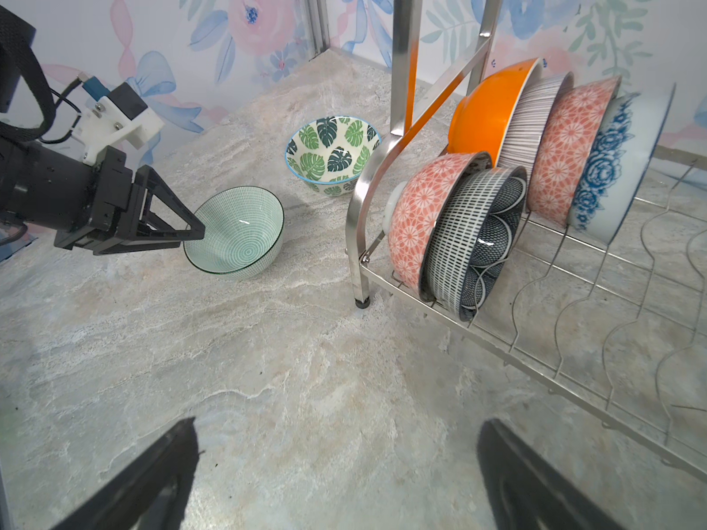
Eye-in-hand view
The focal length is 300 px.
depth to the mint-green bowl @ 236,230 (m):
0.371
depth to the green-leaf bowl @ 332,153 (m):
0.429
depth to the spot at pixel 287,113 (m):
0.517
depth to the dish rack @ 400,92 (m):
0.199
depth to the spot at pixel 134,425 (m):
0.279
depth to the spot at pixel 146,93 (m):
0.482
